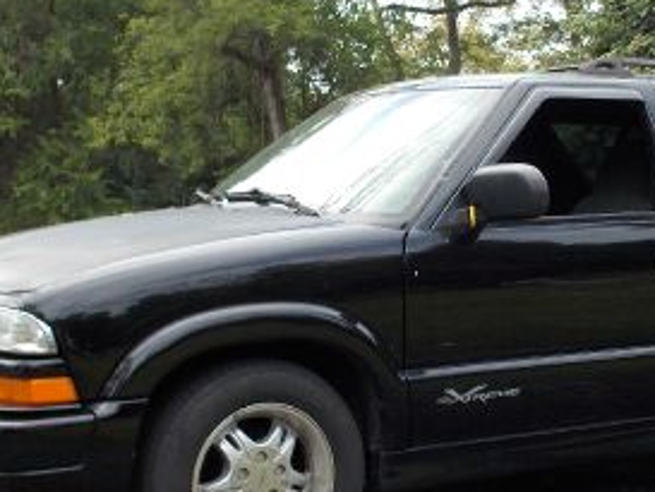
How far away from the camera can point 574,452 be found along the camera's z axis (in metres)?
5.09

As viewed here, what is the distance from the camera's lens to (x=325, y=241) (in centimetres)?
458

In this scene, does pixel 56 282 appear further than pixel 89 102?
No

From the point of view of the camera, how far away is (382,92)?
581 centimetres

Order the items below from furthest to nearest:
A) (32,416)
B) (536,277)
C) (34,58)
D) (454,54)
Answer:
(34,58)
(454,54)
(536,277)
(32,416)

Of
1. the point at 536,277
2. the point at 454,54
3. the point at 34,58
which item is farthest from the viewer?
the point at 34,58

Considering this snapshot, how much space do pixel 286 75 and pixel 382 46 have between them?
3461 millimetres

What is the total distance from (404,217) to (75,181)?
46111mm

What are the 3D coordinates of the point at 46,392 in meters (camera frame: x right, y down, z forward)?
(-0.90, 0.47, 4.13)

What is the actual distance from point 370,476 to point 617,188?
5.59 ft

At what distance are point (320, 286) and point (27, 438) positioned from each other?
3.65ft

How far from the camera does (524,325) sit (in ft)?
16.0

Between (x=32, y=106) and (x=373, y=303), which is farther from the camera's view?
(x=32, y=106)

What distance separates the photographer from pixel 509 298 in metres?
4.84

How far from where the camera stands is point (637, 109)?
5.47 meters

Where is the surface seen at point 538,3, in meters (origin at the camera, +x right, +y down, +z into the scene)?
(6.97, -7.99, 41.19)

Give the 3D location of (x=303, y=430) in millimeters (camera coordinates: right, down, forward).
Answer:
(-84, 664, 4520)

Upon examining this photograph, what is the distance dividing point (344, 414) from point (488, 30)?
39.2m

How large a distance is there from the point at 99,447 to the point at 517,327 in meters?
1.67

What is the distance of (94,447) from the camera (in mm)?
4161

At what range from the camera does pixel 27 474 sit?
411 cm

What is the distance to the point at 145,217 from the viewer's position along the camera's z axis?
17.3 ft

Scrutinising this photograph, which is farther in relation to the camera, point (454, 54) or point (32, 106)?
point (32, 106)
